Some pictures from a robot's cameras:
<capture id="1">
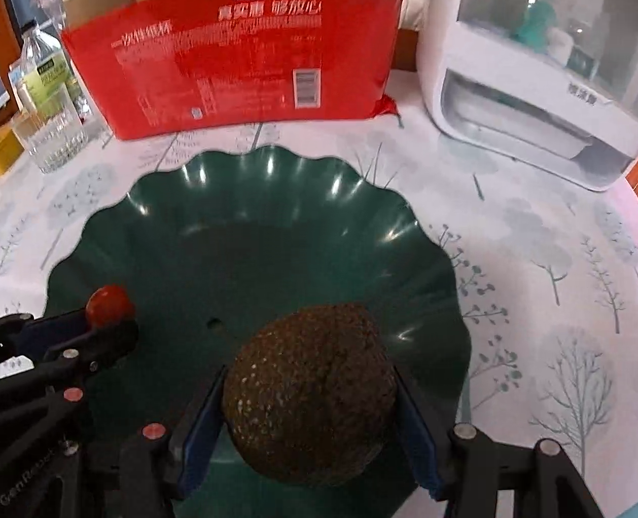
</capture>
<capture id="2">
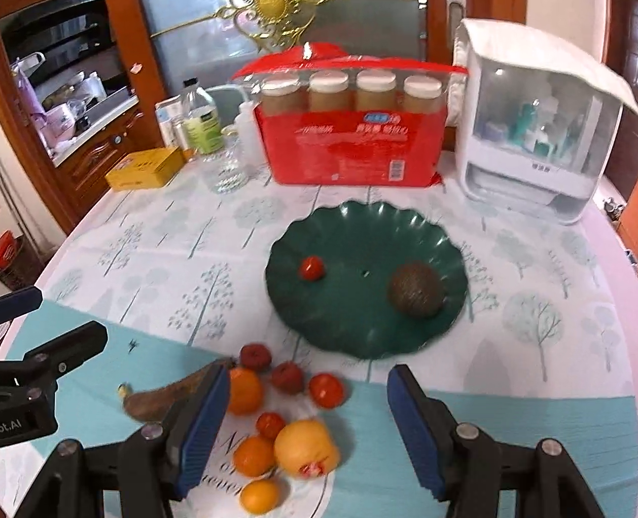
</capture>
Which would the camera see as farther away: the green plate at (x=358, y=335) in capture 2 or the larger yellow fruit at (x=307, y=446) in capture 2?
green plate
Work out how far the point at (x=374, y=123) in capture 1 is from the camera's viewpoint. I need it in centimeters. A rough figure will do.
27
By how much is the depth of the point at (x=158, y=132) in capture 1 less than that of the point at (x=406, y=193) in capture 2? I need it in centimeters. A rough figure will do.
23
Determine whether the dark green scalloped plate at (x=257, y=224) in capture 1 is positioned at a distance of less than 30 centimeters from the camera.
Yes.
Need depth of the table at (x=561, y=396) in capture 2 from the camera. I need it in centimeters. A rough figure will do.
24
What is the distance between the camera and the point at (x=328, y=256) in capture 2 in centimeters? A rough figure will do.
40
